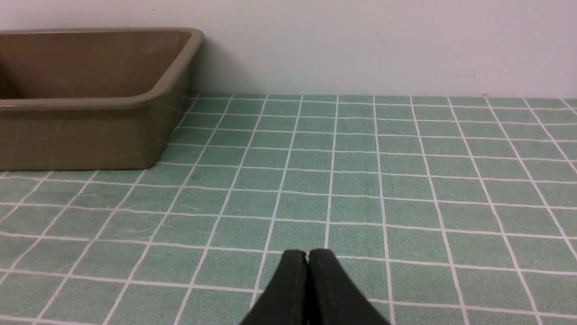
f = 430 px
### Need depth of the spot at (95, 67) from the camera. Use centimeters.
Roughly 56.5 cm.

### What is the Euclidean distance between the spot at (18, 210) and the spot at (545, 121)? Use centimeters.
Around 58.6 cm, point to point.

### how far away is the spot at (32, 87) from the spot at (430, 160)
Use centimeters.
It comes to 51.6 cm.

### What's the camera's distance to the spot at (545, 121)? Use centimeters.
It's 52.2 cm away.

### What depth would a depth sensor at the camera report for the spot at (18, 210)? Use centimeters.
40.0 cm from the camera.

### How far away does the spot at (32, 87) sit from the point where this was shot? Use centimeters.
Maybe 57.5 cm.

